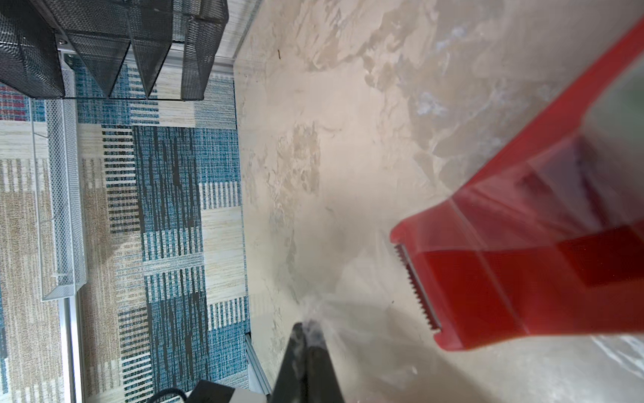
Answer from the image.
Prompt: From this vantage point, how far off is the spot at (77, 93)?
Response: 21.2 inches

Prompt: Figure out whether the spot at (306, 21) or the spot at (9, 318) is nearer the camera.
Response: the spot at (306, 21)

Prompt: Work out how far the spot at (207, 127) is from the camera's viewpoint.
Response: 26.9 inches

Prompt: For this photo, is the spot at (284, 88) or the spot at (398, 128) closer to the camera?
Response: the spot at (398, 128)

Prompt: Is the spot at (372, 184) at less than 7 inches from the camera? (Y/N)
Response: N

Prompt: What is the Euclidean distance between the spot at (372, 184) and the spot at (398, 128)?
Response: 1.9 inches

Prompt: how far the spot at (9, 318) from the spot at (284, 88)
Response: 29.2 inches

Prompt: What is the direct line distance between the spot at (207, 127) and the spot at (306, 21)?
Response: 19.8 inches

